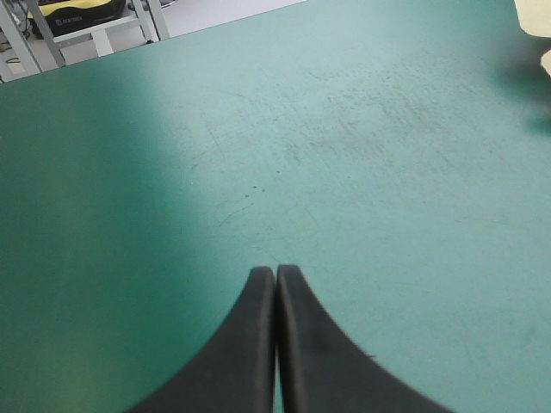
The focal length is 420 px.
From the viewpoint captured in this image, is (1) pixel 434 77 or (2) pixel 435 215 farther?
(1) pixel 434 77

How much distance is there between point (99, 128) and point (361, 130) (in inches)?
11.79

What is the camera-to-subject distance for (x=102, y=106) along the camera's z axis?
0.540 meters

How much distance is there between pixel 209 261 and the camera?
0.330 meters

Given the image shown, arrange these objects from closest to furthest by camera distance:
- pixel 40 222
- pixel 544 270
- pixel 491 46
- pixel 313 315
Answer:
1. pixel 313 315
2. pixel 544 270
3. pixel 40 222
4. pixel 491 46

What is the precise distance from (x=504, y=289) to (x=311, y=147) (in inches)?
8.28

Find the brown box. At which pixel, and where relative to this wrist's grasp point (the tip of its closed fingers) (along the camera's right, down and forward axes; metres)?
(535, 15), offset (0.270, -0.207, 0.322)

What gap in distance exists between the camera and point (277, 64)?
57.0 centimetres

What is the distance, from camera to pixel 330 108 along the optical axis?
474 mm

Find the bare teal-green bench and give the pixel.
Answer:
(387, 172)

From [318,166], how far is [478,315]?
0.185 metres

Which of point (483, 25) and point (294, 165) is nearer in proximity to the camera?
point (294, 165)

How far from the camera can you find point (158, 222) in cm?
37.1

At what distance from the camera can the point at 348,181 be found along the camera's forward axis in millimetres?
382

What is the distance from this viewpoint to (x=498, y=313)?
0.899 feet

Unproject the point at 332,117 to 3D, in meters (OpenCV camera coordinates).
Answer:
(0.066, -0.074, 0.462)

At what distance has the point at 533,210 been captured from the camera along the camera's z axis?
335 millimetres

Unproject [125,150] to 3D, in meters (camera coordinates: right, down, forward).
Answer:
(-0.158, -0.038, 0.460)

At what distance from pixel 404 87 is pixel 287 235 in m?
0.255
